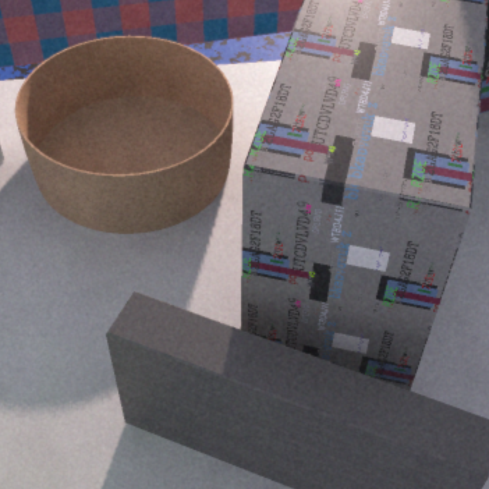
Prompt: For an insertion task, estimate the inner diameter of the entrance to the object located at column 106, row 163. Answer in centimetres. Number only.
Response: 11

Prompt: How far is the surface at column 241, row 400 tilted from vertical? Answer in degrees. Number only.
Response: 0

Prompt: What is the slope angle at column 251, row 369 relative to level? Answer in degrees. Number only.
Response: 0

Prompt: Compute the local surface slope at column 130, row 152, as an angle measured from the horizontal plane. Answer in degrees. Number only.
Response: 0

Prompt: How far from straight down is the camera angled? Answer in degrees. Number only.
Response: 40

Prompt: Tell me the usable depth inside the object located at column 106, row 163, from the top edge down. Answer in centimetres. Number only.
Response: 4

